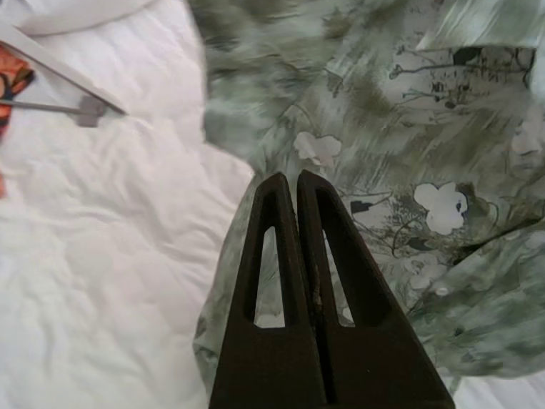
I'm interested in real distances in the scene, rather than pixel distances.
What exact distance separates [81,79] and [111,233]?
10.93 inches

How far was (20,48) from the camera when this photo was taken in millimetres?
681

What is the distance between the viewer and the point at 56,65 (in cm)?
70.7

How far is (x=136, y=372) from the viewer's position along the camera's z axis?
20.80 inches

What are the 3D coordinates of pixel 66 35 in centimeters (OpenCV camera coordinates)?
(-36.3, -29.6, 79.4)

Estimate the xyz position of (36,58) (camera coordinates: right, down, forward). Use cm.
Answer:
(-36.2, -22.2, 68.9)

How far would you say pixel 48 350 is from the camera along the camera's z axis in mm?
513

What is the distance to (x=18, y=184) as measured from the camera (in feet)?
2.033

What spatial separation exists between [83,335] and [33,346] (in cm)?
5.5

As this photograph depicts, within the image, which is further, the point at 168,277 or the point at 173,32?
the point at 173,32

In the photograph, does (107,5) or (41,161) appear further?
(107,5)

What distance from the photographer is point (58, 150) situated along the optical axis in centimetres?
66.7

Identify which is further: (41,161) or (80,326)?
(41,161)

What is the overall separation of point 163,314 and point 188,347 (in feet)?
0.169

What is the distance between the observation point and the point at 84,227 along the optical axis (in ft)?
2.011

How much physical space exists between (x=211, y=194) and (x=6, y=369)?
1.143ft

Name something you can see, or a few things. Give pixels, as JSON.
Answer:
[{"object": "shirt", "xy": [436, 160]}]

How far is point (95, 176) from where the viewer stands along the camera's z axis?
660 mm
